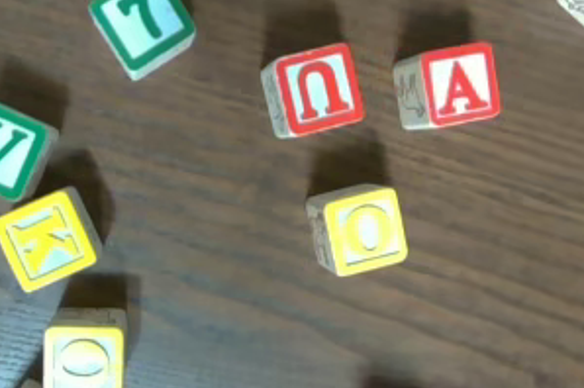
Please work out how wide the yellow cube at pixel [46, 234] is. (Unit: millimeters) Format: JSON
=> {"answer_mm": 33}
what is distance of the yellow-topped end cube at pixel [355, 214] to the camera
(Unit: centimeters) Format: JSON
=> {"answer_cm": 24.8}
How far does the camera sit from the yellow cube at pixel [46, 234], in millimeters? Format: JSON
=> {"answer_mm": 237}
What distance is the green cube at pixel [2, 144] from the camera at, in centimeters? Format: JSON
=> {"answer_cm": 23.2}
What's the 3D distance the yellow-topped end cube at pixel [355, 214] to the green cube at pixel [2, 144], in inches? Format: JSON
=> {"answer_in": 5.3}
